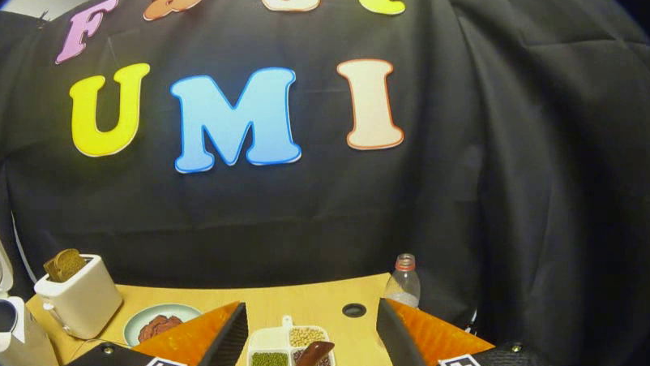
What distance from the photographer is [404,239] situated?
0.75 metres

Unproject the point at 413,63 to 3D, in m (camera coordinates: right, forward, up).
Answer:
(0.295, 0.733, 0.444)

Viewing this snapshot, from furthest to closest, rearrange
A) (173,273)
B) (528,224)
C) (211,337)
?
(173,273) > (528,224) > (211,337)

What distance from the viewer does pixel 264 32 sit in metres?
0.64

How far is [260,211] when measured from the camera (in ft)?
2.17

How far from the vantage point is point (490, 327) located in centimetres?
58.6

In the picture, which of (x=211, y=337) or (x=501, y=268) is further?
(x=501, y=268)

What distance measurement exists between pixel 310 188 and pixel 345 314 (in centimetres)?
36.9

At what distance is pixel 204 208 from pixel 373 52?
2.373 ft

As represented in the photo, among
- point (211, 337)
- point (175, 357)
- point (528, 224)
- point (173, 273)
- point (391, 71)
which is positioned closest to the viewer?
point (175, 357)

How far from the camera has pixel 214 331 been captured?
0.319 feet

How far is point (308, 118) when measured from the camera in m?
0.67

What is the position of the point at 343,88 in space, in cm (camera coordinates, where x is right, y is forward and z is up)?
(5.4, 69.2, 30.3)

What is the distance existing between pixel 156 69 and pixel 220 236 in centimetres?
59.1

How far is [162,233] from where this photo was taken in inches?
23.92

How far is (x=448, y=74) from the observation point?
735 mm

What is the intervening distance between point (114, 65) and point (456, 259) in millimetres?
1315

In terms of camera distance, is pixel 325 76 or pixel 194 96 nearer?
pixel 194 96

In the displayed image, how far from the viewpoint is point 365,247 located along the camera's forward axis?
2.378 feet

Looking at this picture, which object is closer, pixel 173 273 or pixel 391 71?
pixel 173 273

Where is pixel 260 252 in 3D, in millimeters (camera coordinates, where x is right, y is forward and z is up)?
(-174, 666, -215)

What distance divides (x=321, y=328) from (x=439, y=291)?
50.6cm

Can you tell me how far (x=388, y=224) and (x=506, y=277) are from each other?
0.41 meters
